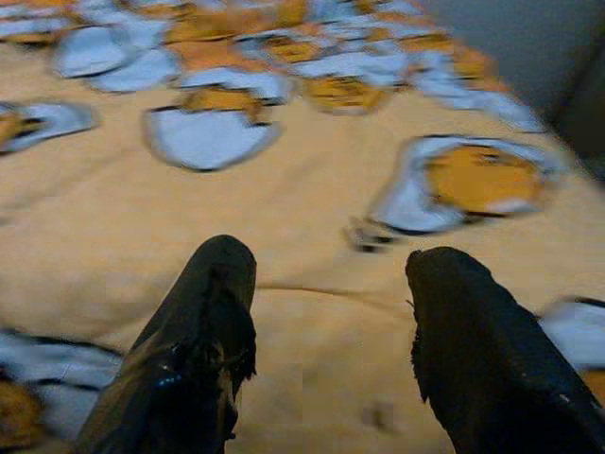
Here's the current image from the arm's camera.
Estimate the distance from the camera to pixel (15,214). Answer: 0.306 m
closest to cam between pixel (594,241) and pixel (95,50)? Answer: Pixel (594,241)
Which is further off, pixel (138,152) or pixel (192,275)? Answer: Pixel (138,152)
Let me know the depth of pixel (380,108). Answer: 0.500 m
Range to pixel (149,79)? Answer: 0.488 m
